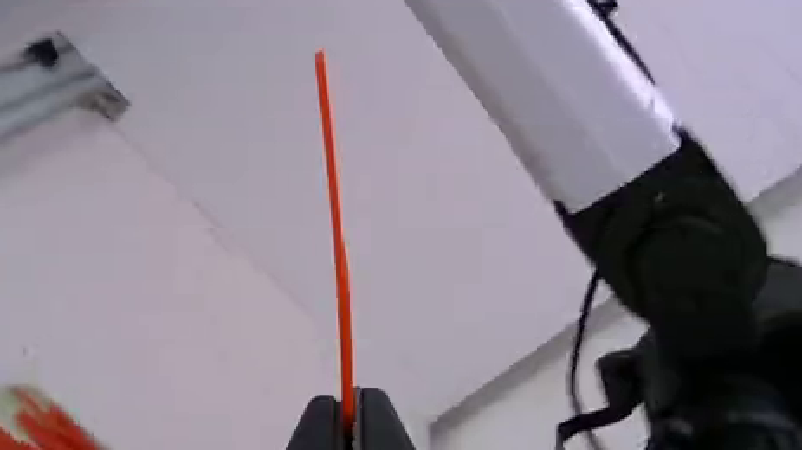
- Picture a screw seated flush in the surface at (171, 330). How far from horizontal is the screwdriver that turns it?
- roughly 90 degrees
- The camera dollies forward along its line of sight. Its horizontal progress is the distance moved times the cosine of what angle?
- roughly 18 degrees
